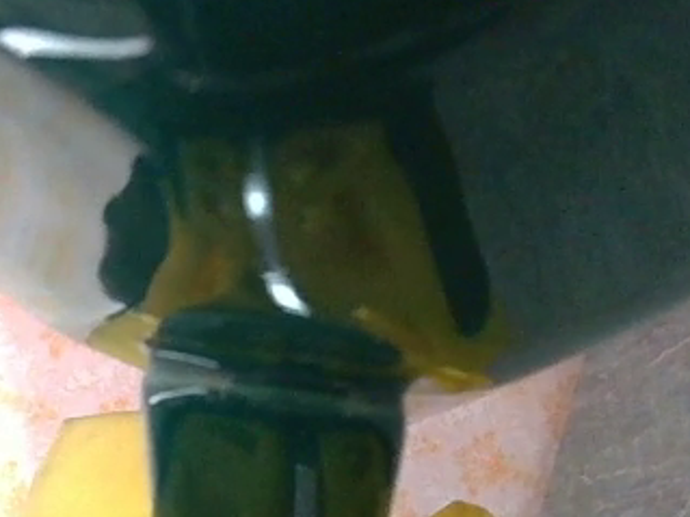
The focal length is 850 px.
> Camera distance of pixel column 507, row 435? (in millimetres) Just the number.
750
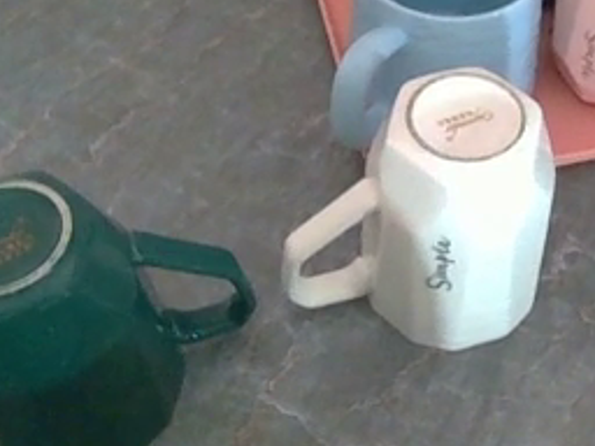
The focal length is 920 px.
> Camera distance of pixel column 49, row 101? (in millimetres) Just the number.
518
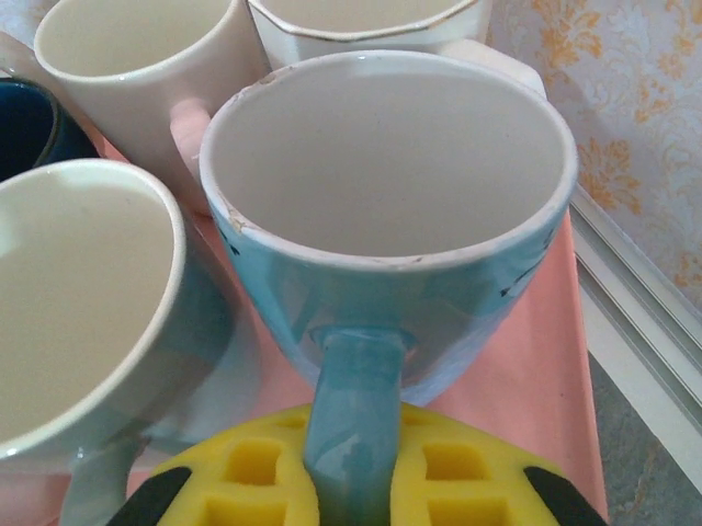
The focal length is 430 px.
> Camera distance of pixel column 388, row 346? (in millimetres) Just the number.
76
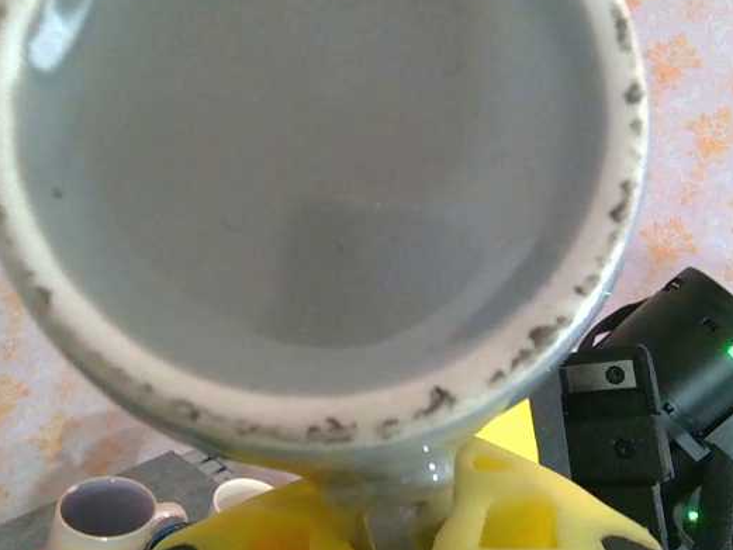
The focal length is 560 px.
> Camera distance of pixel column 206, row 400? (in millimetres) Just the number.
50
